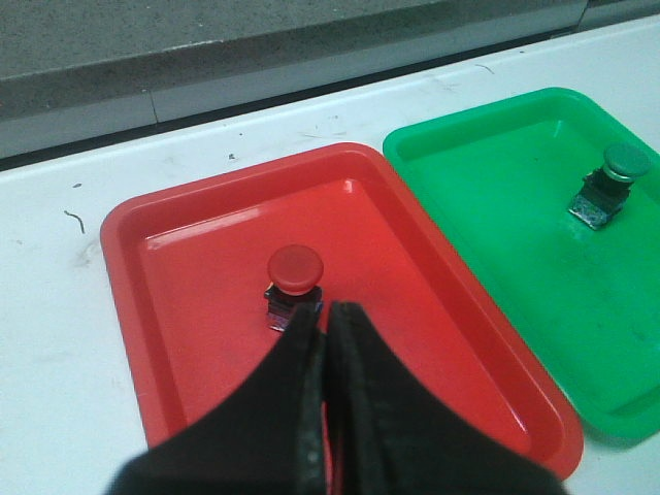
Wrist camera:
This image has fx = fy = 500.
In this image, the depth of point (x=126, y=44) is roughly 18 inches.
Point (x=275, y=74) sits 22 inches from the camera.
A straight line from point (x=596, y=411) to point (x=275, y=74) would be 17 inches long.
